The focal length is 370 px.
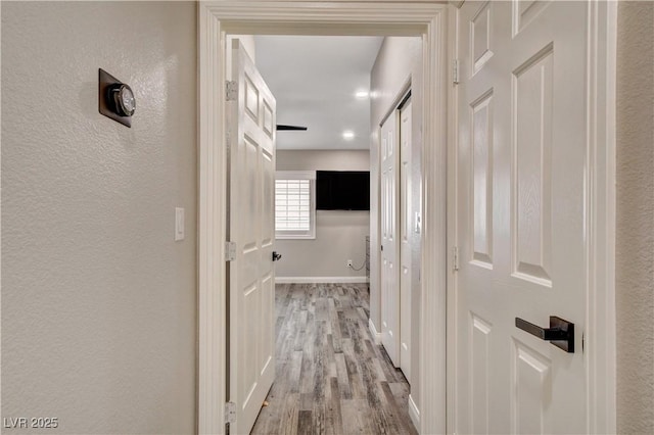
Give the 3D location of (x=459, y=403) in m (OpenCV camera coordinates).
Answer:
(0.54, 0.76, 1.51)

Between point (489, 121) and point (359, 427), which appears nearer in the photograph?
point (489, 121)

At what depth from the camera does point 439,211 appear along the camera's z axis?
160cm

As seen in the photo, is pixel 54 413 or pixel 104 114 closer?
pixel 54 413

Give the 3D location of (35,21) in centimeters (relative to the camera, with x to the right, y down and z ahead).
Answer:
(-56, -38, 71)

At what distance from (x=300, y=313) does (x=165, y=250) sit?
3772mm

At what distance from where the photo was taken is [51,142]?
0.75m

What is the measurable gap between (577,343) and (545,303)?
0.13 m

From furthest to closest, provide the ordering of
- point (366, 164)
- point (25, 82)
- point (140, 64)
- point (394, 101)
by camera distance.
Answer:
1. point (366, 164)
2. point (394, 101)
3. point (140, 64)
4. point (25, 82)

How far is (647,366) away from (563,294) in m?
0.21

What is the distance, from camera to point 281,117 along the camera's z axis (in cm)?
531

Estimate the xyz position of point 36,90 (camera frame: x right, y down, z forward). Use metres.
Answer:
(-0.56, -0.24, 0.71)

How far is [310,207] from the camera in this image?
7379 mm

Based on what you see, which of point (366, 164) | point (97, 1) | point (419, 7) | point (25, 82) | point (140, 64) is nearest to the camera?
point (25, 82)

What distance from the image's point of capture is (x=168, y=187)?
1.31 meters

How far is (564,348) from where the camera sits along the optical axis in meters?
0.86

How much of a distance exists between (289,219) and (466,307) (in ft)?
20.0

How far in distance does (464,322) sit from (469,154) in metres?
0.66

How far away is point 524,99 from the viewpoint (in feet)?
3.42

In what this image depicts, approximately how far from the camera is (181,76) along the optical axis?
4.77 ft

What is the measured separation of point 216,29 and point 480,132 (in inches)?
46.5

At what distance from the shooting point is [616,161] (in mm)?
761

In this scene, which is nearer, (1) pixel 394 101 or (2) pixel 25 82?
(2) pixel 25 82
